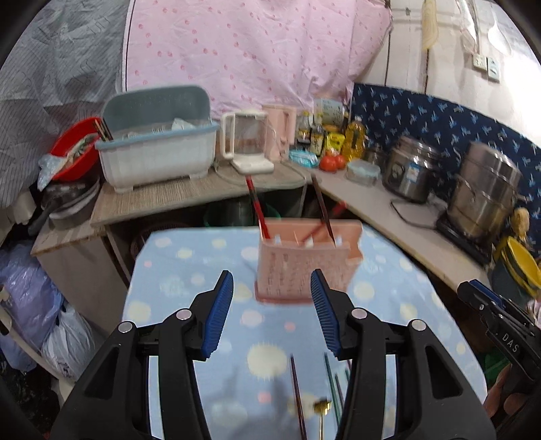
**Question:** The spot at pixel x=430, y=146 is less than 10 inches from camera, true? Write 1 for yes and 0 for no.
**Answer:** 0

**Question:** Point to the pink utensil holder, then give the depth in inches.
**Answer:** x=304, y=264, 12.6 inches

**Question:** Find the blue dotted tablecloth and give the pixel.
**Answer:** x=189, y=278

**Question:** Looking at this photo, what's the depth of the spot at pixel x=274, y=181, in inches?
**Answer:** ~27.7 inches

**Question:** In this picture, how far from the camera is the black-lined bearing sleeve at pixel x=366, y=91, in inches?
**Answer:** I don't see any black-lined bearing sleeve in this image.

